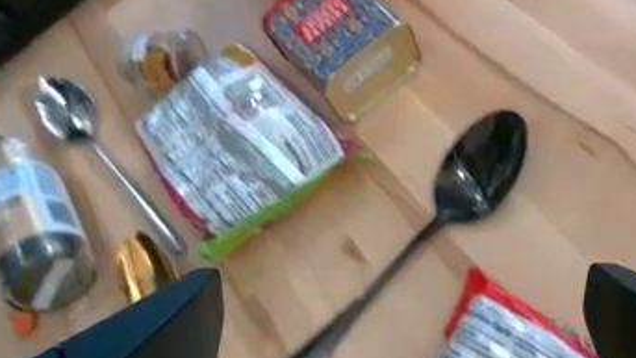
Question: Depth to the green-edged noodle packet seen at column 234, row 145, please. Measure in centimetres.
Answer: 37.2

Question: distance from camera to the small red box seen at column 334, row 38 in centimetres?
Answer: 36.7

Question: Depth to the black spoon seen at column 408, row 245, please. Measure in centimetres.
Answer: 33.6

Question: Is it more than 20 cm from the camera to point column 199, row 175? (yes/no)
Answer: yes

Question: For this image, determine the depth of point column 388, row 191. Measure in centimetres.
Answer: 35.9

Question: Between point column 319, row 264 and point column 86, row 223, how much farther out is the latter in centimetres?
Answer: 8.3

